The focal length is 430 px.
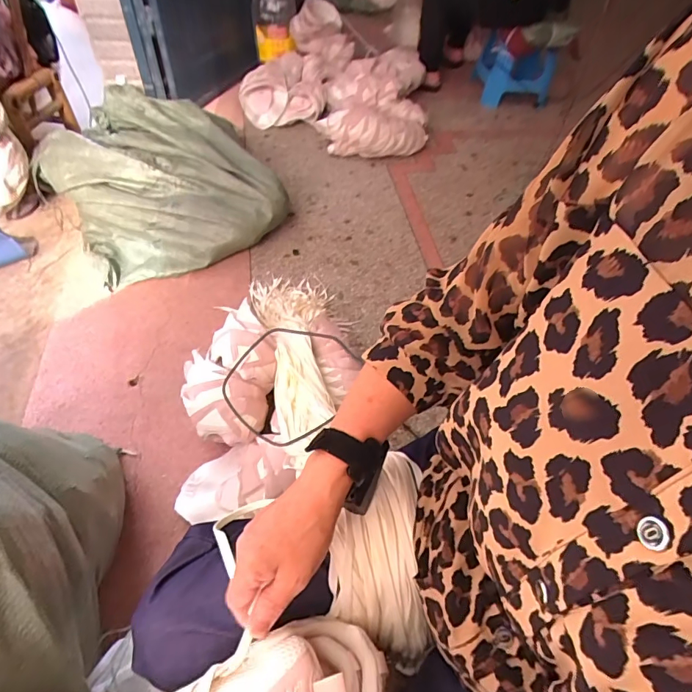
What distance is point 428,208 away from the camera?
1588 millimetres

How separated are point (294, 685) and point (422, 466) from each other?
0.743 ft

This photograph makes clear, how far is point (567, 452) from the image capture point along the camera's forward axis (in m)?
0.203

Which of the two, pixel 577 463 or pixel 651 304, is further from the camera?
pixel 577 463

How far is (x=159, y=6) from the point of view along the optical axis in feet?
4.829

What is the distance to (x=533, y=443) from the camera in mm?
218

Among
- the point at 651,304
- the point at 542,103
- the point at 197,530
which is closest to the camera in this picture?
the point at 651,304

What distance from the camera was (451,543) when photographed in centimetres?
34.1

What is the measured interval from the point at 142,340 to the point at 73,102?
1107 mm

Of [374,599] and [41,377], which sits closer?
[374,599]

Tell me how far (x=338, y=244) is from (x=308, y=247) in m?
0.096

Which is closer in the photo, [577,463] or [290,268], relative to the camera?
[577,463]

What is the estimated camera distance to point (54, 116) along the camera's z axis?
160.5 cm

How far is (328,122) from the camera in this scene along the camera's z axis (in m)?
1.850

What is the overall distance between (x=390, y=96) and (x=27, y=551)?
6.451 feet

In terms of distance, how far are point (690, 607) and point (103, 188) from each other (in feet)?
4.730

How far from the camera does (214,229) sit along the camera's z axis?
48.26 inches

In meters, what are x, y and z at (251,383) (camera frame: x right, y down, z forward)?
(-0.197, 0.079, 0.904)

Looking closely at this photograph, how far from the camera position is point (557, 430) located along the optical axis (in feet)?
0.681

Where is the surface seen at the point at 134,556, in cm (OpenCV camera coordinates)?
(-40.6, 40.3, 83.1)

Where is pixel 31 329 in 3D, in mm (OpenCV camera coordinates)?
(-834, -44, 1150)

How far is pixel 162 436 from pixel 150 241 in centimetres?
59.7

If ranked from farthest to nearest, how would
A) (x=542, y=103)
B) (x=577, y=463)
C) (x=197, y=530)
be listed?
(x=542, y=103) → (x=197, y=530) → (x=577, y=463)
